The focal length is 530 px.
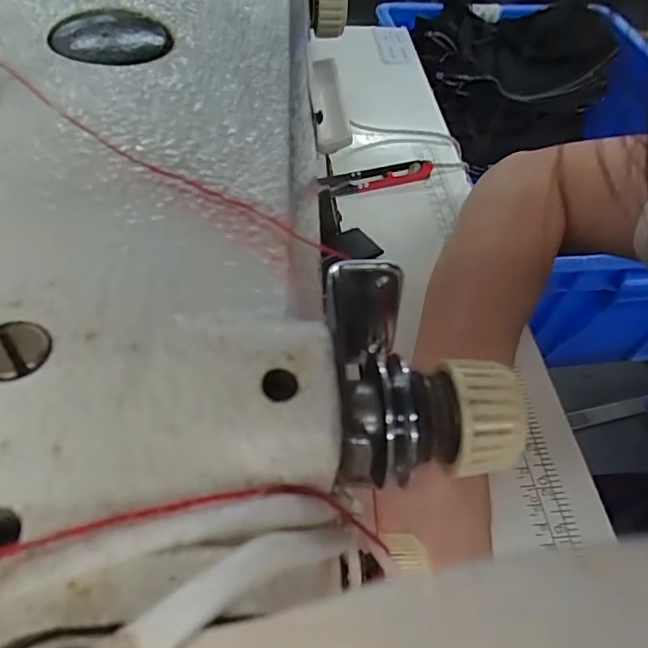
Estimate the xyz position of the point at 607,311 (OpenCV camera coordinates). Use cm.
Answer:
(27.9, -1.2, 51.9)

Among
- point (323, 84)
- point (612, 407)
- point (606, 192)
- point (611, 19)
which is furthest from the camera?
point (612, 407)

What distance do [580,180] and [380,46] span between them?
1.166 feet

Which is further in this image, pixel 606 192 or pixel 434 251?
pixel 434 251

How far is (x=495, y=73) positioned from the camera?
70.5 centimetres

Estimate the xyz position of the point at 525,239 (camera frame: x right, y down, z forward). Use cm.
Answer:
(11.7, -4.9, 30.8)

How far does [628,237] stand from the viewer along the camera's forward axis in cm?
30.9

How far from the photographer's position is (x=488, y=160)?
824mm

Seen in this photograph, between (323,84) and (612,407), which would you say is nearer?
(323,84)

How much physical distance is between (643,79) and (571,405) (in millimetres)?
611

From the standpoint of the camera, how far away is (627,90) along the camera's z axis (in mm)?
745

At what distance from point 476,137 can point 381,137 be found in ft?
1.264

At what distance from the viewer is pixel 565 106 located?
77.7cm

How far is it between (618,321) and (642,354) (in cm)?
12.4

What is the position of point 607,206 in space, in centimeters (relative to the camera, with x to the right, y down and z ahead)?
(16.5, -6.8, 30.6)

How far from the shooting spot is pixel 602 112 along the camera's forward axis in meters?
0.762

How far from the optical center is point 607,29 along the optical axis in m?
0.703

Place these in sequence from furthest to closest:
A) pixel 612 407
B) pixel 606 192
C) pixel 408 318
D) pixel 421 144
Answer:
1. pixel 612 407
2. pixel 421 144
3. pixel 408 318
4. pixel 606 192

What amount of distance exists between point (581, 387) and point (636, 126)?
20.73 inches

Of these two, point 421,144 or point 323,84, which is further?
point 421,144

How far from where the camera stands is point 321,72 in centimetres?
39.7

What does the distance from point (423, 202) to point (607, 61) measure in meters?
0.496

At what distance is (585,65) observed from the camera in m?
0.713
